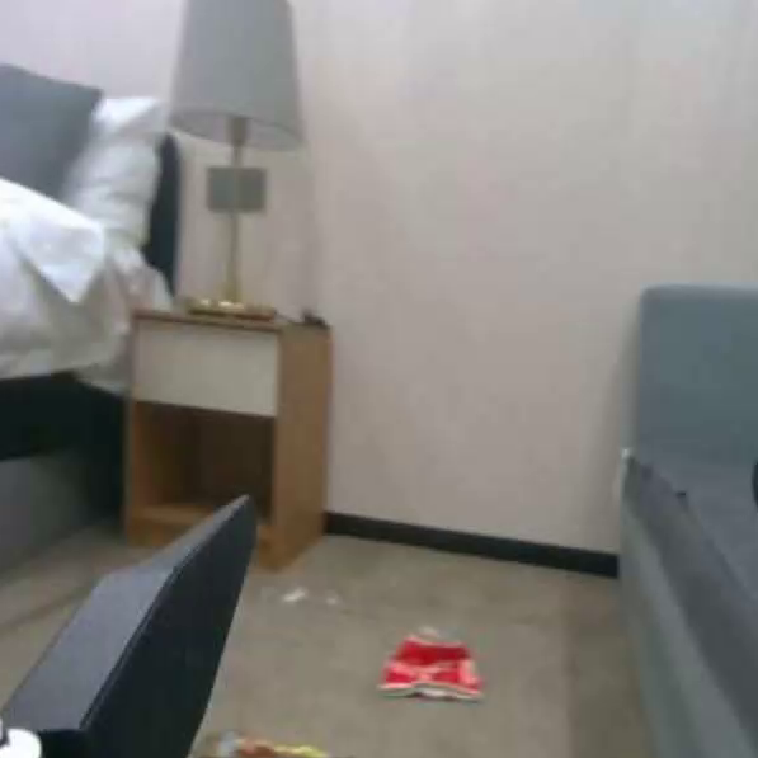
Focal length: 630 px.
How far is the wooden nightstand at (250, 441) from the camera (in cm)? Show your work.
True size ≈ 48.5 cm
Endpoints: (127, 432), (326, 448)
Apparent size = √((326 - 127)² + (448 - 432)²) = 200 px
Depth = focal length · true size / apparent size = 630 · 48.5 / 200 = 152.8 cm
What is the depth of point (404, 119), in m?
1.677
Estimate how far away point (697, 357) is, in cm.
144.1
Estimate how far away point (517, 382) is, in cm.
168.0
